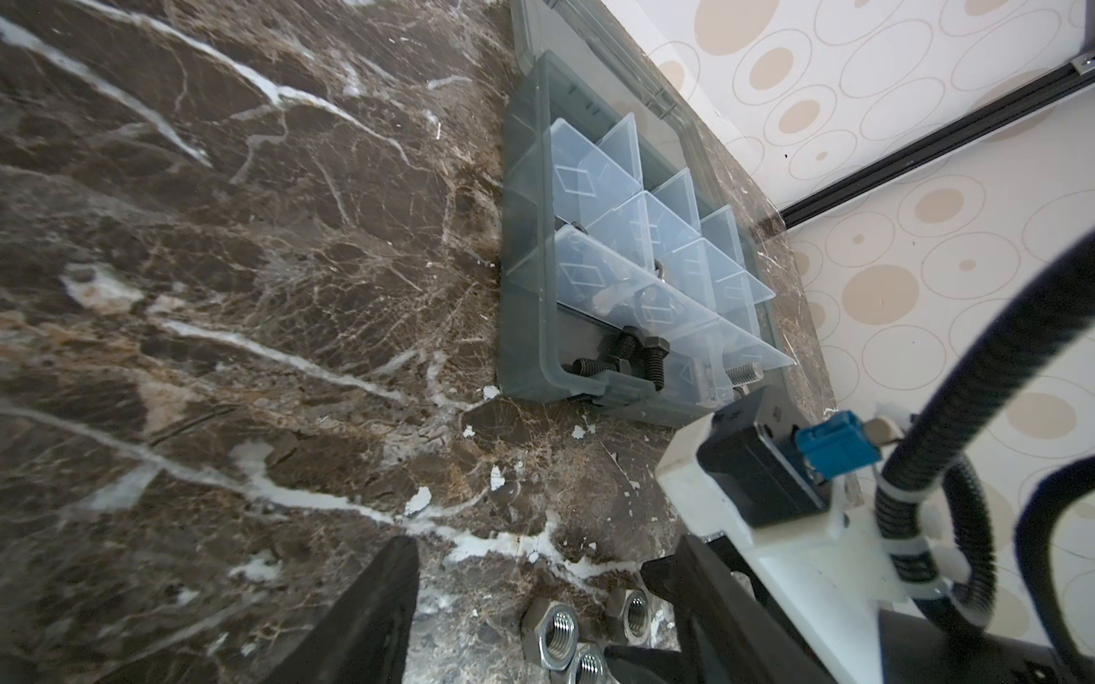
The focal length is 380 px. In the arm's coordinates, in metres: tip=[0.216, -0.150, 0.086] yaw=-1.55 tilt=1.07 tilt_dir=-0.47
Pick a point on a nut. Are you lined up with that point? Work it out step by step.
Nut: pixel (549, 623)
Where the gripper would land if lowered vertically: (402, 551)
Error right in the image: about 0.068 m
Error up in the image: about -0.029 m
Image right, in the arm's axes = (cos(yaw), sin(yaw)) = (cos(-1.55), sin(-1.55)) = (0.021, -1.000)
Image up, in the arm's axes = (-sin(yaw), cos(yaw)) = (1.000, 0.021)
Move = error right * image right + error up * image up = 0.068 * (0.021, -1.000) + (-0.029) * (1.000, 0.021) = (-0.028, -0.069) m
Target = tip + move = (0.216, -0.150) + (-0.028, -0.069) = (0.188, -0.219) m
Distance to move = sqrt((-0.028)^2 + (-0.069)^2) = 0.074 m
Lined up (within 0.02 m)? 0.074 >= 0.02, so no
